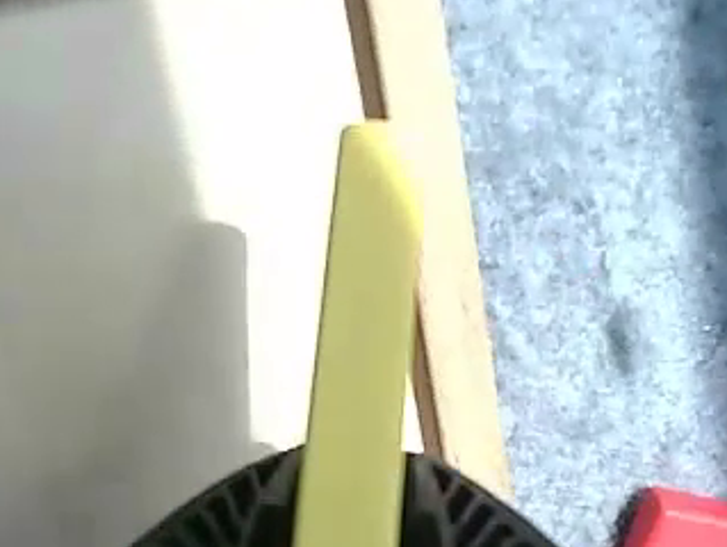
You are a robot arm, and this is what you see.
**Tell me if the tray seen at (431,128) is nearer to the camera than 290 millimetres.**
yes

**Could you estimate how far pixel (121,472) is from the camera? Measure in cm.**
It's 16.7 centimetres away.

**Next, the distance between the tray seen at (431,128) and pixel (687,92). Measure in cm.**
About 4.2 centimetres.

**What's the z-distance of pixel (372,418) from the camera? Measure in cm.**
It's about 10.0 centimetres away.

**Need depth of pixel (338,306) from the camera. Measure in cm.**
Depth: 10.2 centimetres.

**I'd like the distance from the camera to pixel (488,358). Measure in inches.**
The camera is 6.4 inches from pixel (488,358).

